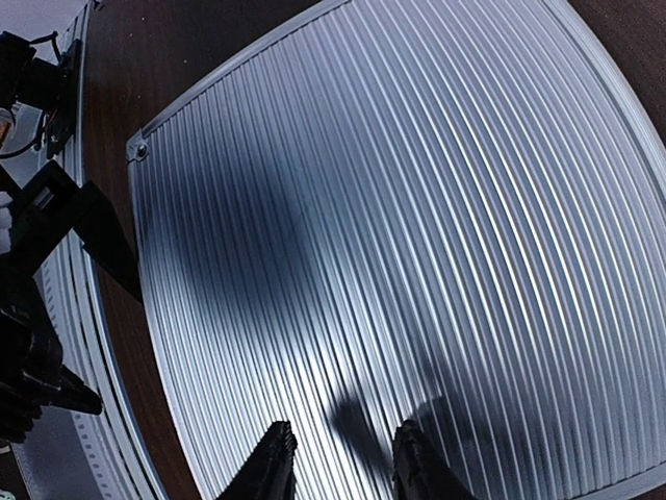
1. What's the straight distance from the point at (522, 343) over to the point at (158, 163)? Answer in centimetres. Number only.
16.2
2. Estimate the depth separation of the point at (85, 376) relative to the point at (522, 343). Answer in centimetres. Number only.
18.0
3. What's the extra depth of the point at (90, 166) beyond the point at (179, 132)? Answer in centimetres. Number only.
14.6
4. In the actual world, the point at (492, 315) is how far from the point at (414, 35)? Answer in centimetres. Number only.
9.7
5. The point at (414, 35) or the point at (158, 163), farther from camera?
point at (158, 163)
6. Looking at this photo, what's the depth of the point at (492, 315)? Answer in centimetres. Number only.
8.9
